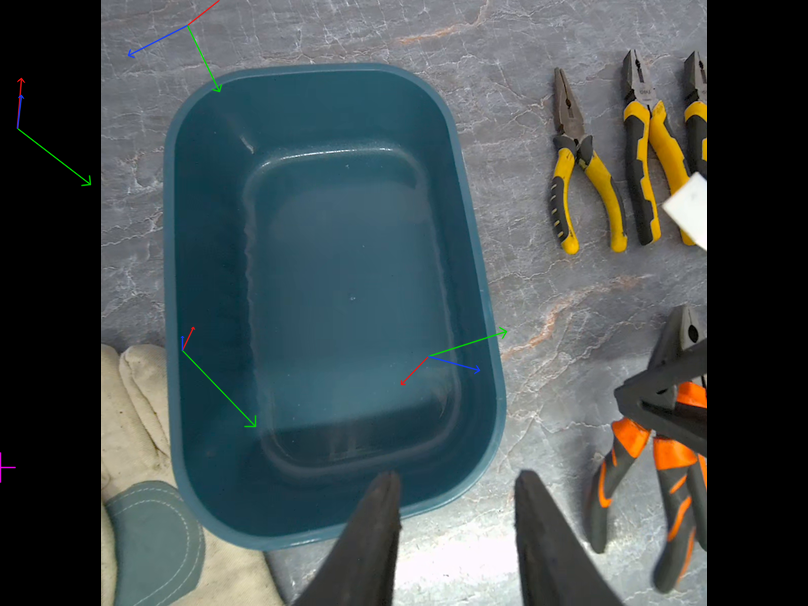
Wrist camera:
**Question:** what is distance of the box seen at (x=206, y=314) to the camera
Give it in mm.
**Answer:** 193 mm

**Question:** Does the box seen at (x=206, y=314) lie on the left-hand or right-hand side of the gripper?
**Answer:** Left

